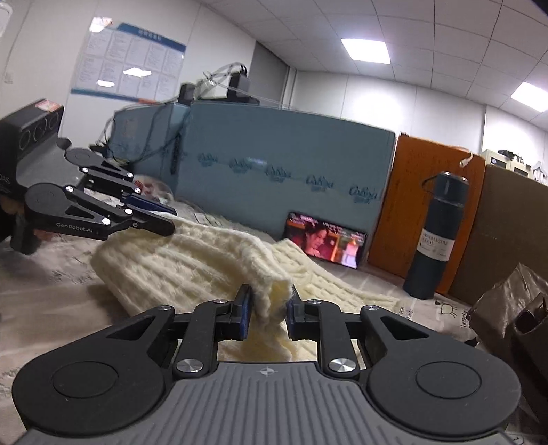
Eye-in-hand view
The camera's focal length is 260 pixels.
Please report the distance between the lens and the phone near 324,243. Roughly is fine.

0.49 meters.

Please report the distance between the lens and the dark vacuum bottle near 435,236. Roughly is fine.

0.37 meters.

Please report the distance between the lens and the counter near 65,275. Roughly is fine.

0.22 meters.

Please report the distance between the lens and the spot at pixel 230,158. Roughly is fine.

0.55 meters.

Please report the distance between the lens and the spot at pixel 332,128. Roughly is fine.

0.47 meters.

Please report the distance between the lens and the spot at pixel 101,327. Roughly is fine.

0.18 meters.

